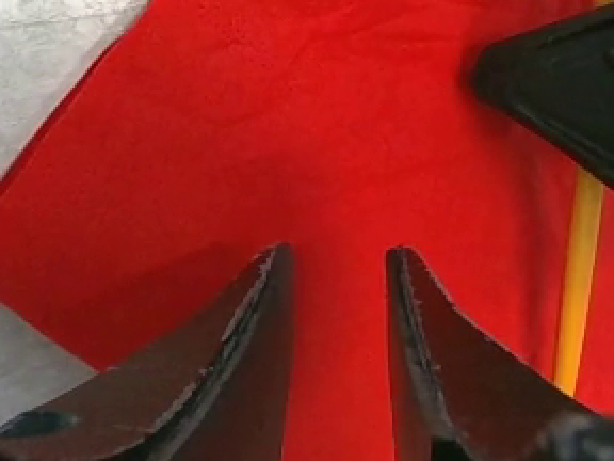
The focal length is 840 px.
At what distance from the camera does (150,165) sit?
0.522ft

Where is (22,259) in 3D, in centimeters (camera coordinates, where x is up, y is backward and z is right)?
(-0.5, -14.7, -4.8)

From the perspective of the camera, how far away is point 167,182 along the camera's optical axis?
16.1cm

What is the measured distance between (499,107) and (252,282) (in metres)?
0.097

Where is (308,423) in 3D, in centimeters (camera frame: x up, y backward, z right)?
(-4.2, -18.6, 0.1)

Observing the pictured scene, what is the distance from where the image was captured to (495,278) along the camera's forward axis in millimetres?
217

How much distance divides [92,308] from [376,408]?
74 mm

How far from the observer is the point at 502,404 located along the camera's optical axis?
79mm

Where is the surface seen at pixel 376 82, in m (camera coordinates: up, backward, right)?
(0.034, -0.189, 0.016)

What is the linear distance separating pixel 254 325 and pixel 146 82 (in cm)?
6.8

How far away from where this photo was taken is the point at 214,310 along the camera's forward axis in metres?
0.112

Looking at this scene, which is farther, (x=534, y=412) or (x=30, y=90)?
(x=30, y=90)

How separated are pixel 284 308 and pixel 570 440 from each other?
10.2 cm

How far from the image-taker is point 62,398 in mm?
86

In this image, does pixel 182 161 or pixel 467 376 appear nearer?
pixel 467 376

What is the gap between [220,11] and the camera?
16.4 centimetres

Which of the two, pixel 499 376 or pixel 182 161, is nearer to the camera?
pixel 499 376

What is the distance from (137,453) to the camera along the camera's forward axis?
0.211 ft

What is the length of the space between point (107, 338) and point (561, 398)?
3.81 inches

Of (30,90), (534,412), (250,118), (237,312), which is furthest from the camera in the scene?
(250,118)

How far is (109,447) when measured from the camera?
6.6cm

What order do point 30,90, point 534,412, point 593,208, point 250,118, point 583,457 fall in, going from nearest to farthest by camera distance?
point 583,457 < point 534,412 < point 30,90 < point 250,118 < point 593,208

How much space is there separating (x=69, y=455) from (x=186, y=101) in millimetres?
105
